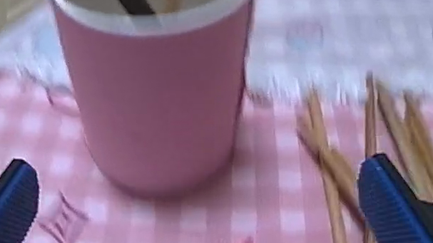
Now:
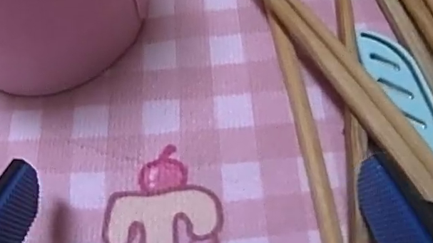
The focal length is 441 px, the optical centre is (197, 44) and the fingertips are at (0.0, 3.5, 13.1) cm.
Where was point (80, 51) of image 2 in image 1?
[196, 170]
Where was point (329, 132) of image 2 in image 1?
[353, 239]
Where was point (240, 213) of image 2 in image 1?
out of view
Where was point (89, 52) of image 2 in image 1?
[200, 171]
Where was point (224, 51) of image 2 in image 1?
[288, 179]
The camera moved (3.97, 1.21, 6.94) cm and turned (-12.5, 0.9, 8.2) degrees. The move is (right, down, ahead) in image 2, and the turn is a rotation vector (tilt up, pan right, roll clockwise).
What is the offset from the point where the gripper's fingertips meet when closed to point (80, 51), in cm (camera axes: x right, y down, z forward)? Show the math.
Match in image 1: (196, 170)
Lens distortion: small
Corrected for the turn = (196, 170) rotated by (12.5, -0.9, -8.2) degrees = (200, 70)
Disparity in x = 200 - 80 = 120 px
Pixels from centre = 200 - 197 = 3 px
Depth = (focal length * move right - pixels from centre * move ahead) / disparity = (441 * 3.97 - 3 * 6.94) / 120 = (1750.77 - 20.82) / 120 = 1729.95 / 120 = 14.4 cm
Right of the camera = (x - centre x) * depth / focal length = (80 - 197) * 14.4 / 441 = -3.8 cm
Down from the camera = (y - centre y) * depth / focal length = (51 - 44) * 14.4 / 441 = 0.2 cm
From the fingertips = (right, down, depth) - fingertips = (-3.8, 0.2, 14.4) - (0.0, 3.5, 13.1) = (-3.8, -3.3, 1.3) cm
If I closed now, would that point be between the fingertips? no
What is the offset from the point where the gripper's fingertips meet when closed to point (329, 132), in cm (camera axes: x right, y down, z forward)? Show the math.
Match in image 1: (353, 239)
Lens distortion: too large to triangulate
Depth: about 13.6 cm
Right of the camera: about 4.3 cm
Down from the camera: about 2.8 cm
From the fingertips = (right, down, depth) - fingertips = (4.3, 2.8, 13.6) - (0.0, 3.5, 13.1) = (4.3, -0.7, 0.5) cm
If I closed now, would that point be between the fingertips? maybe
